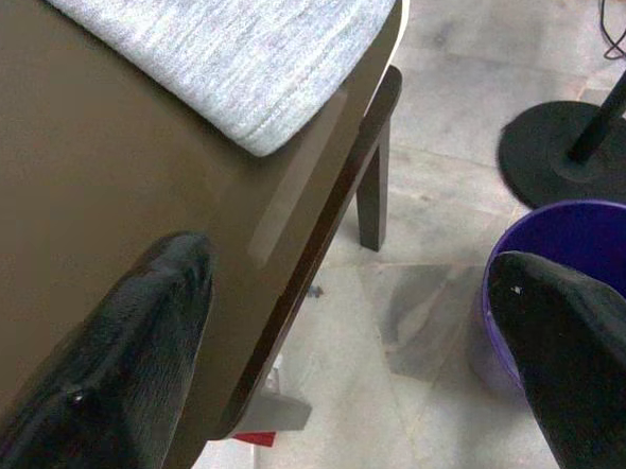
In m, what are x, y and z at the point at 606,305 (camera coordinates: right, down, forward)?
(0.048, 0.011, 0.068)

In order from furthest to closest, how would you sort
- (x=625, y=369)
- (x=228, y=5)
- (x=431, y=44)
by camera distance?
(x=431, y=44), (x=228, y=5), (x=625, y=369)

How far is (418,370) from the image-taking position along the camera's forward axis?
2.402 ft

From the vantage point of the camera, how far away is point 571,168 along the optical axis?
0.82 m

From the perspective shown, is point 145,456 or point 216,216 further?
point 216,216

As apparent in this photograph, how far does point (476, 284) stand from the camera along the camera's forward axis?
0.78m

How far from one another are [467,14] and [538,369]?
1.14 meters

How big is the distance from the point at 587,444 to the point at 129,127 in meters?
0.15

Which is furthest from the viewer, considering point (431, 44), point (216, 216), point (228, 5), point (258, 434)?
point (431, 44)

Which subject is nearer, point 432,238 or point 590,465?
point 590,465

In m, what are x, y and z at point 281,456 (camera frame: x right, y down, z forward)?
(-0.051, 0.364, 0.704)

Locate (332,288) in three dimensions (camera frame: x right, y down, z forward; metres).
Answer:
(0.037, 0.100, 0.803)

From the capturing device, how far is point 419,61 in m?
0.98

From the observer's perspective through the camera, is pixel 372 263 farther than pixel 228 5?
Yes

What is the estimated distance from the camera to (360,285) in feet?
2.62

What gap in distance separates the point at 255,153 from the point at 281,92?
1.00 inches

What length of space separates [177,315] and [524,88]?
3.372 ft

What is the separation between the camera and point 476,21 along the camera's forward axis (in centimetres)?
100.9

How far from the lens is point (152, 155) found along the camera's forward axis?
161 mm

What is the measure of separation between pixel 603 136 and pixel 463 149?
0.24 meters

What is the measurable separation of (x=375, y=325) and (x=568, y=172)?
1.565ft

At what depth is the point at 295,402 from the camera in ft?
2.18

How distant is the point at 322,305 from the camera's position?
79.2 centimetres
